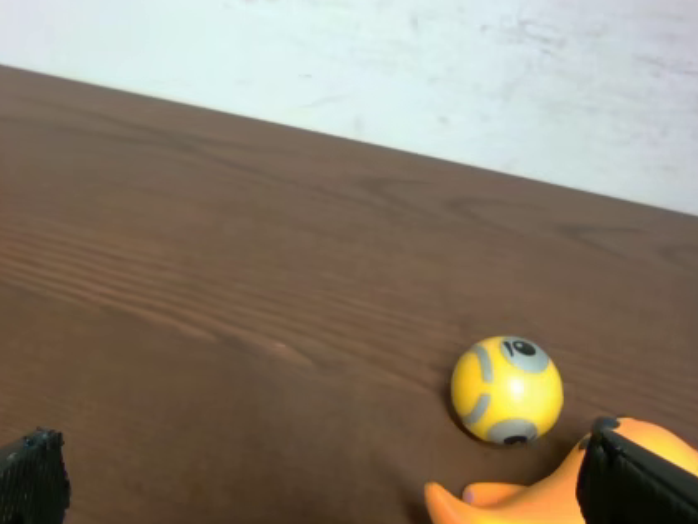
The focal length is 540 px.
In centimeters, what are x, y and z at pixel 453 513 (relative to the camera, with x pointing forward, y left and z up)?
(20.3, -3.9, -9.4)

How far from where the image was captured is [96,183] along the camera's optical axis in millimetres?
457

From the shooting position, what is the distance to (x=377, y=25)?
557 mm

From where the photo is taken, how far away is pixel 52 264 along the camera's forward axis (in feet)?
1.187

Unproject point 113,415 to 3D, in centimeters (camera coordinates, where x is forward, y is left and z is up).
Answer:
(27.5, 12.4, -8.1)

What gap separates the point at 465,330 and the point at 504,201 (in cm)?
22.5

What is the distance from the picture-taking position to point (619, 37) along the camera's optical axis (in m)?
0.533

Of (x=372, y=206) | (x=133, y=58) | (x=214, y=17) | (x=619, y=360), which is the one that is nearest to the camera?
(x=619, y=360)

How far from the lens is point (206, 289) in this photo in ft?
1.212

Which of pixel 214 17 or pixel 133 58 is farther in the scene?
pixel 133 58

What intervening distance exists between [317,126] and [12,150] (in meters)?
0.316

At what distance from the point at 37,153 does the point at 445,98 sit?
0.413 meters

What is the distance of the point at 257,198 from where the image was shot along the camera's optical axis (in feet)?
1.580

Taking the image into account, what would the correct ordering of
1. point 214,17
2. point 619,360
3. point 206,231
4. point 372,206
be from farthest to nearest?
point 214,17 → point 372,206 → point 206,231 → point 619,360

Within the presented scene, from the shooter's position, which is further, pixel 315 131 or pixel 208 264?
pixel 315 131

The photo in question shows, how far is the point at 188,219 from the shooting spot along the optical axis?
43.5 centimetres

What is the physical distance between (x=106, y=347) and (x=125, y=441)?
2.75 inches

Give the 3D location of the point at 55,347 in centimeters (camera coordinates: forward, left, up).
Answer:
(30.4, 17.3, -5.0)

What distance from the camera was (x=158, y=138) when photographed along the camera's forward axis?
0.549 metres

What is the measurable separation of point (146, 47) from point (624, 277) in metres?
0.551

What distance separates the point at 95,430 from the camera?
26.6cm

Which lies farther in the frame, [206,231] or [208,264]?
[206,231]

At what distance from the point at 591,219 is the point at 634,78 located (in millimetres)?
144
